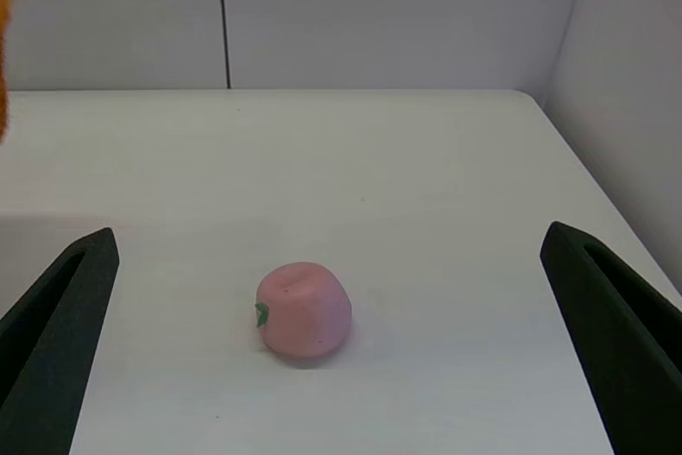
Check whether the peach measures more than 10 cm from side to side. (Y/N)
Answer: N.
From the camera, how far is the peach in cm? Digits only.
Answer: 32.6
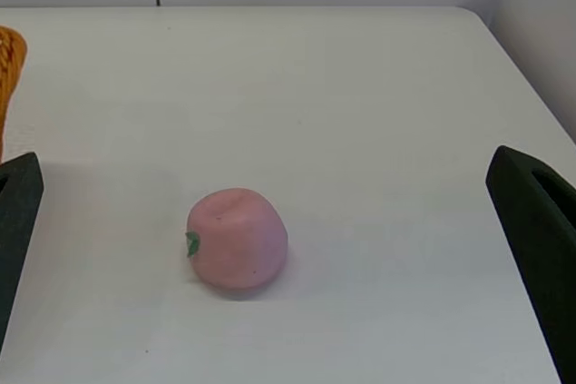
From the camera, how far is the peach in cm? Digits only.
Answer: 32.7
